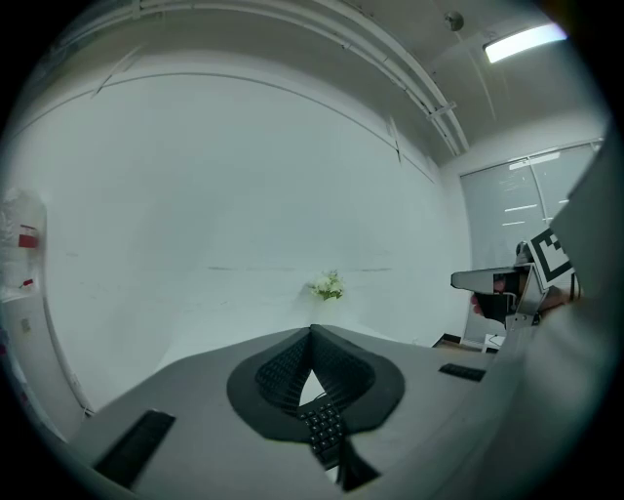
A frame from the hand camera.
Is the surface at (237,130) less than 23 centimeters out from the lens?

No

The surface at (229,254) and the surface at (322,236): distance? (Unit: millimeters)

419 millimeters

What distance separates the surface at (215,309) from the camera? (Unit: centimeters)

48.4 centimeters

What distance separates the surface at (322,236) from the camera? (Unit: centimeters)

70.9 centimeters

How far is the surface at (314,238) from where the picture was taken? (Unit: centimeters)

68.9 centimeters

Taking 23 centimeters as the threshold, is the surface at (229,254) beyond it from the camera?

Yes

